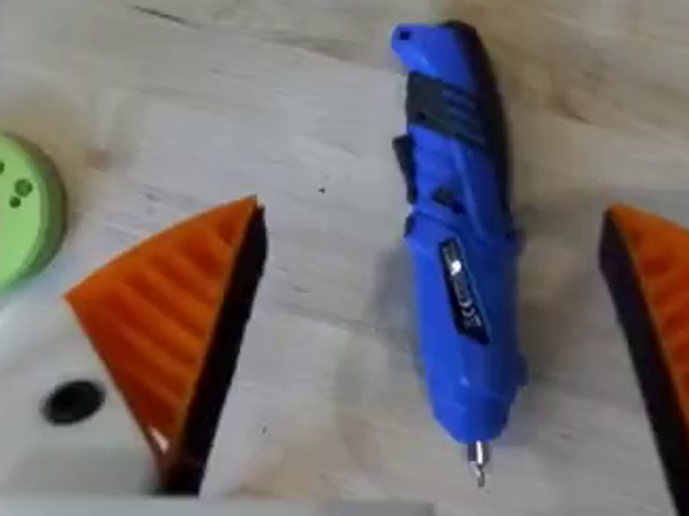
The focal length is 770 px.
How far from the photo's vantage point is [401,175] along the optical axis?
402 millimetres

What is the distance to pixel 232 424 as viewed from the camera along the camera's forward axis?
16.51 inches

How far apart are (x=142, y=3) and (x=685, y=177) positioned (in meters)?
0.304

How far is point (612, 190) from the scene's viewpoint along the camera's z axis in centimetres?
38.4

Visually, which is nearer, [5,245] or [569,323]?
[569,323]

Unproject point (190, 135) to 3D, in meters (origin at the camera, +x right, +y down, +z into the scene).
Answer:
(-0.082, -0.066, 0.422)

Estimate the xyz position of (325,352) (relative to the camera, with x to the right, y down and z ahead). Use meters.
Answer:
(-0.009, 0.049, 0.410)

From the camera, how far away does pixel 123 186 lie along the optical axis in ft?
1.406

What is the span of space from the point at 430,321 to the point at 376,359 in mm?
54

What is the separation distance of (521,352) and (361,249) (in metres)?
0.098

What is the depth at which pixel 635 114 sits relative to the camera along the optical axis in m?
0.381

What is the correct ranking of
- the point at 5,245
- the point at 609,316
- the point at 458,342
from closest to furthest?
the point at 458,342, the point at 609,316, the point at 5,245

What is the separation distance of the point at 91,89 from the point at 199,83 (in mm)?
60

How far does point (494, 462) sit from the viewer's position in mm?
396

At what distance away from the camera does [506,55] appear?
392mm

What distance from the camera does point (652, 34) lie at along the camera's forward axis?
37.9 centimetres

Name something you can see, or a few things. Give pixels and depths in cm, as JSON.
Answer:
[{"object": "screwdriver", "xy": [456, 247], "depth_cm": 35.7}]

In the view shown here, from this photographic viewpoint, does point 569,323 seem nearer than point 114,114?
Yes
